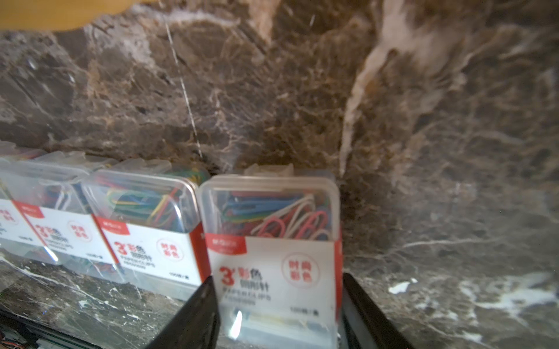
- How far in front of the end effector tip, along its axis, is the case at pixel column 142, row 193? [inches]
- approx. 0.3 inches
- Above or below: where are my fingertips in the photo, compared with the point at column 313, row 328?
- above
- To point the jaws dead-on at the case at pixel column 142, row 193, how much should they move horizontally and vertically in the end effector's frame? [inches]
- 2.3 inches to the left / 1.7 inches up
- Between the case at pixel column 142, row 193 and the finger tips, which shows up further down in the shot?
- the finger tips
